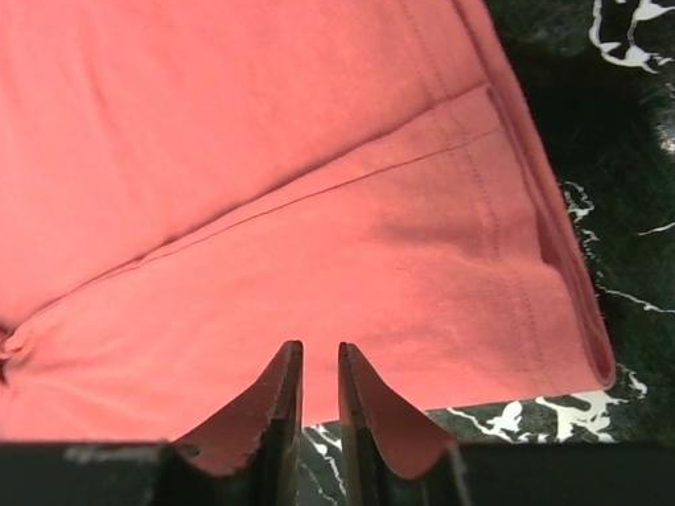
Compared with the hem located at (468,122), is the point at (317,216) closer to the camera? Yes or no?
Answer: no
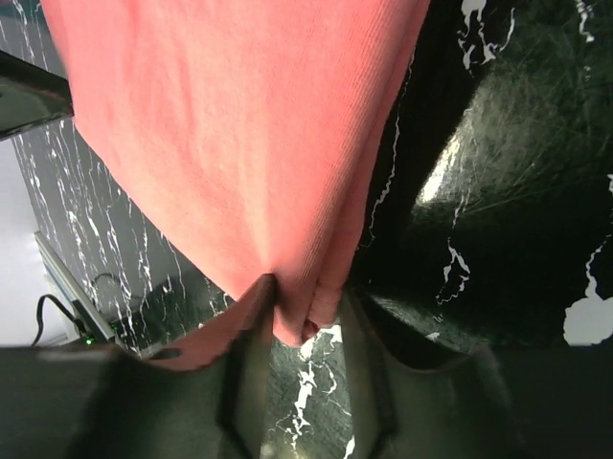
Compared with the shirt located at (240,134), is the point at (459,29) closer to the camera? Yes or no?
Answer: yes
